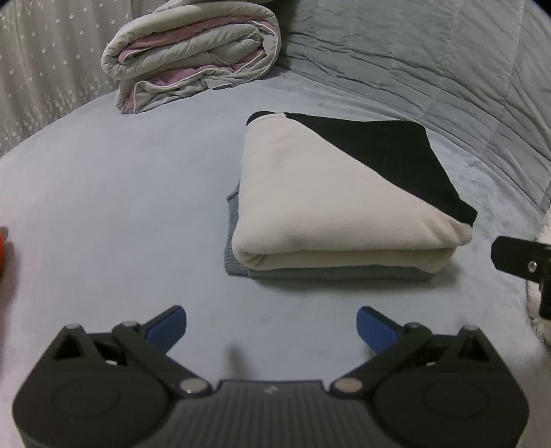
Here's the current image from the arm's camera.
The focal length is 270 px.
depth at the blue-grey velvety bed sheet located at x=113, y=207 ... 0.321 m
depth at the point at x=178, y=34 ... 0.530 m
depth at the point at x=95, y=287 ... 0.230 m
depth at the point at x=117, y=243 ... 0.274 m
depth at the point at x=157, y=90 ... 0.588 m
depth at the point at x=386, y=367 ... 0.064 m
